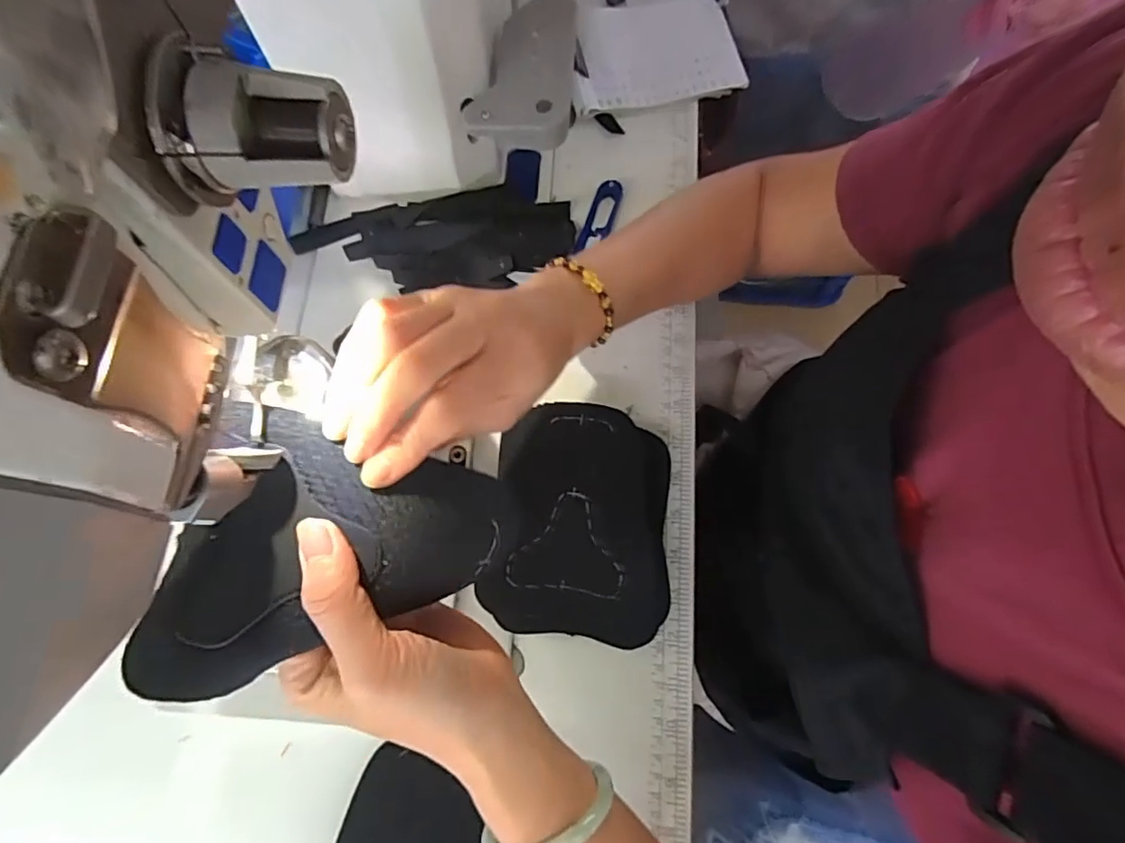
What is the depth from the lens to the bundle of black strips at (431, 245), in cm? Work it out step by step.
Opposite edges: (296, 254), (570, 204)
Physical span across the view: about 21.3 cm
Span in pixels = sqrt((570 - 296)^2 + (254 - 204)^2) = 279 px
Focal length: about 570 px
Depth = focal length * physical span / span in pixels = 570 * 21.3 / 279 = 43.5 cm
